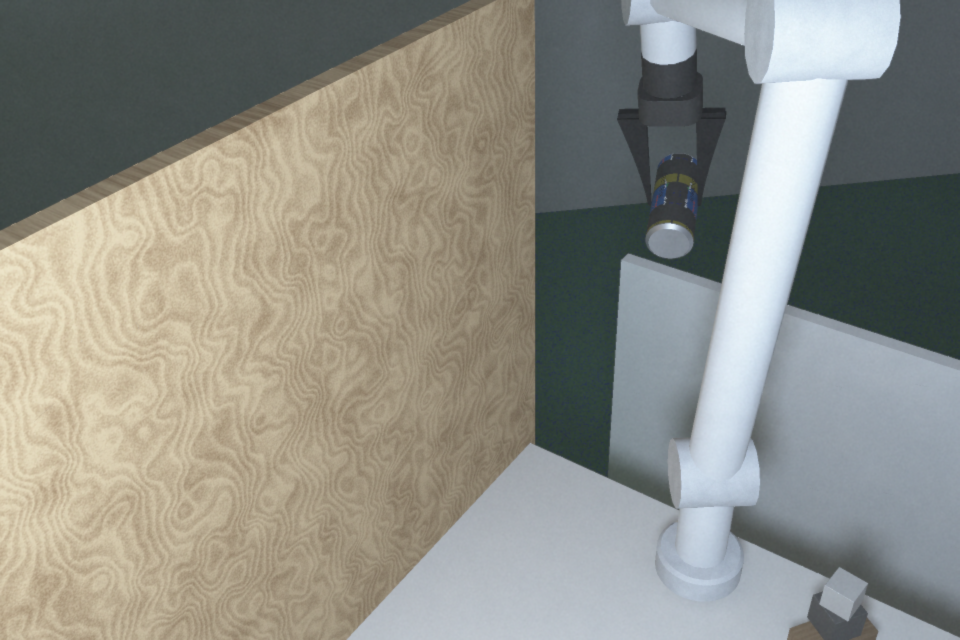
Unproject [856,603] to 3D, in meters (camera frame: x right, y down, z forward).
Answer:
(0.364, 0.274, 0.930)

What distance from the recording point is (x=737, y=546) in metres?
1.05

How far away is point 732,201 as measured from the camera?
3593 mm

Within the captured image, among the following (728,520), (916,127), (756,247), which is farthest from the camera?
(916,127)

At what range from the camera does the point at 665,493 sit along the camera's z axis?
5.040 feet

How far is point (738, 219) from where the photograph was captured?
2.420ft

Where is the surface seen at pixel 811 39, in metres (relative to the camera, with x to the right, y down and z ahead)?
(0.206, -0.174, 0.597)

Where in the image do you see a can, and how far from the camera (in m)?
(673, 207), 1.077 m

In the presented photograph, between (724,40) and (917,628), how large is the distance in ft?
8.63

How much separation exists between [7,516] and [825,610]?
741 mm

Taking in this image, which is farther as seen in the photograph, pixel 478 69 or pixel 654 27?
pixel 654 27

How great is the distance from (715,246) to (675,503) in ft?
8.16

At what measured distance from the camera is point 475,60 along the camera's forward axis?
0.86 m

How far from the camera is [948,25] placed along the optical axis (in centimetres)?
334.0

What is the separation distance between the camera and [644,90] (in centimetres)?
100.5

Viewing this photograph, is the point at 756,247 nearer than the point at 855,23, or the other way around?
the point at 855,23

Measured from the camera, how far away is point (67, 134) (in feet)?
10.41

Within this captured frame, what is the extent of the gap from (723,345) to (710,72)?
272.5 centimetres
